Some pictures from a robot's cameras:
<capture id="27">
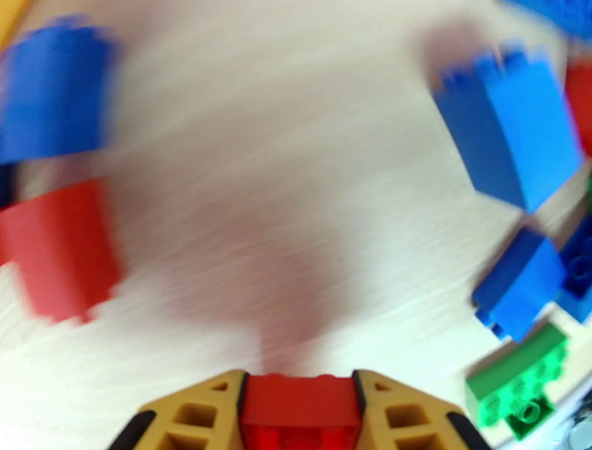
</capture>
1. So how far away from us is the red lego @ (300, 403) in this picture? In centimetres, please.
7.1
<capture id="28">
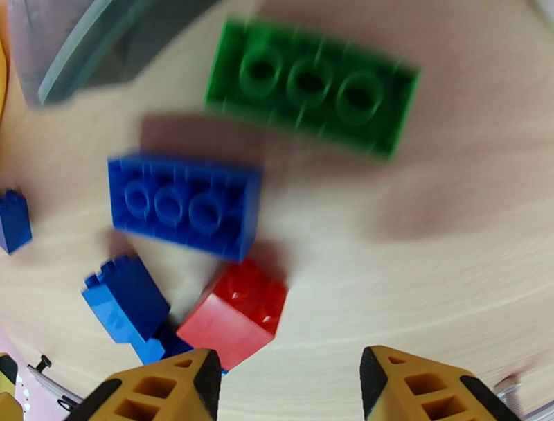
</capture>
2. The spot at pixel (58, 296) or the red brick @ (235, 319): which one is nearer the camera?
red brick @ (235, 319)
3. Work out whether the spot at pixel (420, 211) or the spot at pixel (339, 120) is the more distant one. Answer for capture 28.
spot at pixel (420, 211)
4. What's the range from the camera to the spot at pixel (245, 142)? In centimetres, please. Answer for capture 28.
11.3
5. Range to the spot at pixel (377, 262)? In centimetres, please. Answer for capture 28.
12.3
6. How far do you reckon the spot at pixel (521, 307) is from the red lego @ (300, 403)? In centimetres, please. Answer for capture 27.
9.2
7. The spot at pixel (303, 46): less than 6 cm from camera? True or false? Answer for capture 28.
false
